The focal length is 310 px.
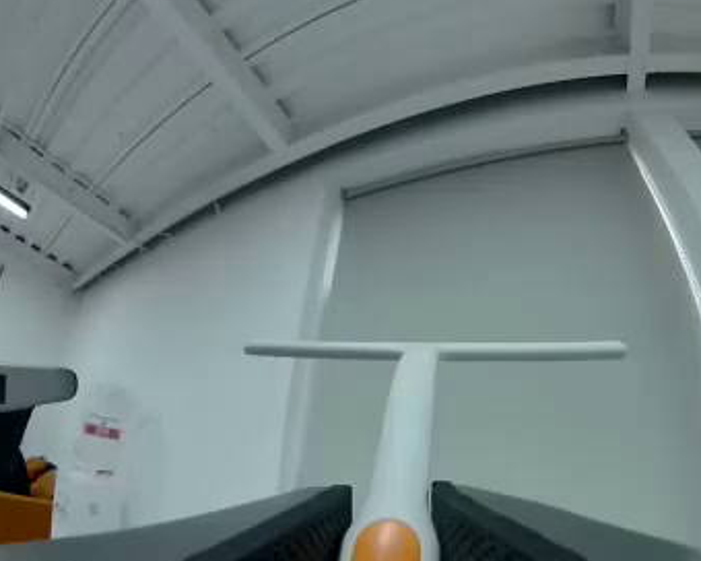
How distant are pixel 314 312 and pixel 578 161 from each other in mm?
1433

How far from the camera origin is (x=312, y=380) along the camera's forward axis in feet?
4.04

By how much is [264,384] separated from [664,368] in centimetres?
143.7

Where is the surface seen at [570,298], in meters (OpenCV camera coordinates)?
(0.779, 0.042, 0.950)

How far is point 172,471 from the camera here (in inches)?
46.55

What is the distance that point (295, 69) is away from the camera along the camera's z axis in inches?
60.96

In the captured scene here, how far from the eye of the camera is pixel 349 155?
5.742 feet

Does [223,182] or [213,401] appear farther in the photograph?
[223,182]

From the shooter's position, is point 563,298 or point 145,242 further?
point 145,242

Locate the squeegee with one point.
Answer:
[407,399]

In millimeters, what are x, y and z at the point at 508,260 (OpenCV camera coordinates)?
(619, -91, 1143)

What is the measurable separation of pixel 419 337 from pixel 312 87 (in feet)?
4.75

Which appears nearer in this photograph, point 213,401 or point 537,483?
point 537,483

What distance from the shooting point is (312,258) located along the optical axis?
1435 millimetres

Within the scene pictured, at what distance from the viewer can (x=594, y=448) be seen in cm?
66.7

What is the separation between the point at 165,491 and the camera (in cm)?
114.2

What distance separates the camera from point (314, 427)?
3.739ft

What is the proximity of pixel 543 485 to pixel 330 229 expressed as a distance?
143.9 cm
